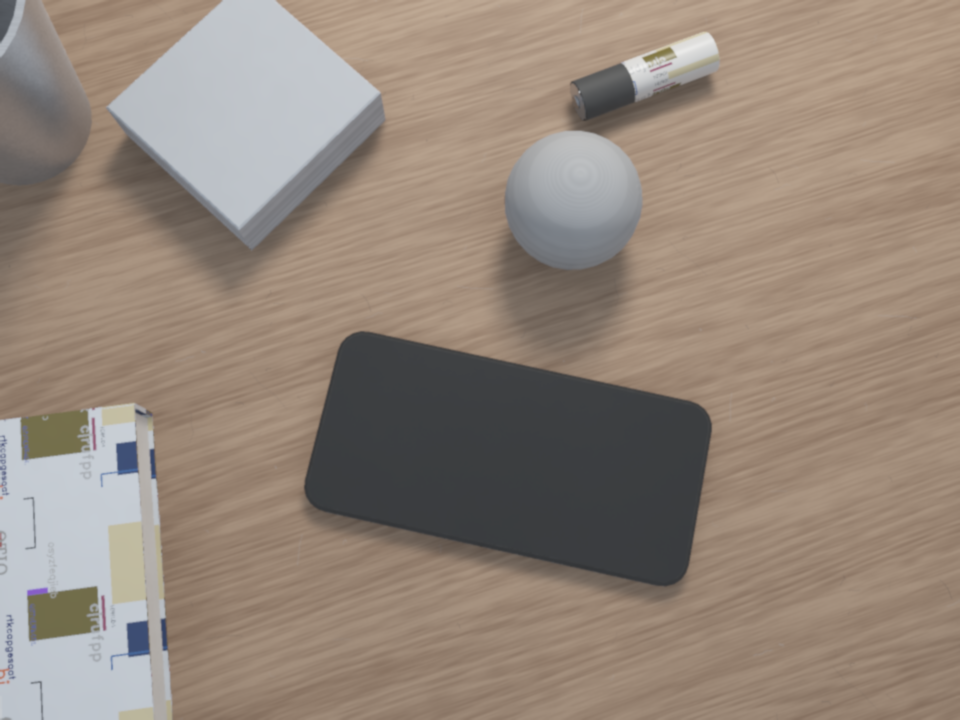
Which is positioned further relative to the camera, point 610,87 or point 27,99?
point 610,87

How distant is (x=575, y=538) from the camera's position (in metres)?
0.412

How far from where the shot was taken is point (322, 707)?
40.5cm

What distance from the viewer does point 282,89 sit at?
0.432m

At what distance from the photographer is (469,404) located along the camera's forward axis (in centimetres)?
42.3

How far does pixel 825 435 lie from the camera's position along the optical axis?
0.430 meters

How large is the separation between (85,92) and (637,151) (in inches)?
9.85

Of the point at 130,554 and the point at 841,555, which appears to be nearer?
the point at 130,554

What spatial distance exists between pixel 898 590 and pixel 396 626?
0.674 ft

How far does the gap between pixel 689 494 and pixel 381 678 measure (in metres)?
0.145

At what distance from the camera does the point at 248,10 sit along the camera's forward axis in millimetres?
440

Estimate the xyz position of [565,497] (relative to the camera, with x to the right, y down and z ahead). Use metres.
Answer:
(0.035, 0.056, 0.416)

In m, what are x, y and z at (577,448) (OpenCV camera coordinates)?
(0.040, 0.036, 0.420)

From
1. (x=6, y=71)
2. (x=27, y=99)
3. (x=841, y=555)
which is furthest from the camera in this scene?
(x=841, y=555)

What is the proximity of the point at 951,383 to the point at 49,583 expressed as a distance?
1.236 feet

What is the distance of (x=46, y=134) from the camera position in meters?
0.417

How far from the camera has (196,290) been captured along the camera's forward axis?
0.441m
